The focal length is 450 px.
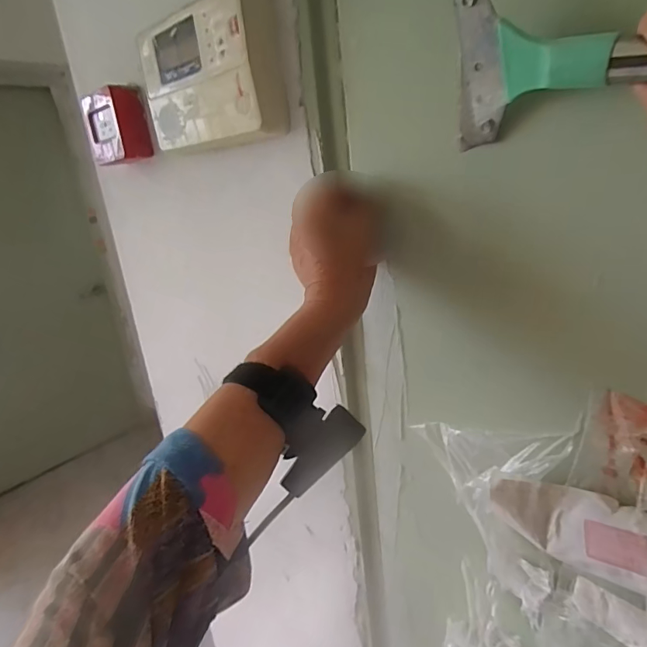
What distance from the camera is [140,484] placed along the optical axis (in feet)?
0.805

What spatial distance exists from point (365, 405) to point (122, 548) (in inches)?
12.04

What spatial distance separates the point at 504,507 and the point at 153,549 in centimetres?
27.3

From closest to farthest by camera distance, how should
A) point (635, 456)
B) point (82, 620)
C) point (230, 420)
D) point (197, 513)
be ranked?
point (82, 620) → point (197, 513) → point (230, 420) → point (635, 456)

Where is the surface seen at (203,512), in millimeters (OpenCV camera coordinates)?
(-65, 102, 241)

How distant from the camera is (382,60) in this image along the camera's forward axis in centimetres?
37.1

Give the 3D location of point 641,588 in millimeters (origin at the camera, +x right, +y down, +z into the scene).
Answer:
(217, 182, 318)

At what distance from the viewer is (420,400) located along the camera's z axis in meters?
0.437

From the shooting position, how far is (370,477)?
52.1 centimetres

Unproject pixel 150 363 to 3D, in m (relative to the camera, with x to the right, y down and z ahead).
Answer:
(-0.307, 0.071, 0.790)

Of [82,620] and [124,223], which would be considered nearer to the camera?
[82,620]

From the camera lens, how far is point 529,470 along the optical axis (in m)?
0.359

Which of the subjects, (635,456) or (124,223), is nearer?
(635,456)

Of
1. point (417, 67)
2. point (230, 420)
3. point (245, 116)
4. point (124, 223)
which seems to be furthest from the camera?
point (124, 223)

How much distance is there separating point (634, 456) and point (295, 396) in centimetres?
23.8

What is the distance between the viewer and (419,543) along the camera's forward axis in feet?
1.624

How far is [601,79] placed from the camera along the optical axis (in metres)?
0.243

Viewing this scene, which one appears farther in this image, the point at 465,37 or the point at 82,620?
the point at 465,37

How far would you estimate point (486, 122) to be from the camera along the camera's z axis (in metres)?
0.307

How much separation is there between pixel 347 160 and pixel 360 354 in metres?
0.191

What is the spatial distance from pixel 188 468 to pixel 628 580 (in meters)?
0.314

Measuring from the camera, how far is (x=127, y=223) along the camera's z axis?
67.8cm

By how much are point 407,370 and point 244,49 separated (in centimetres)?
32.0
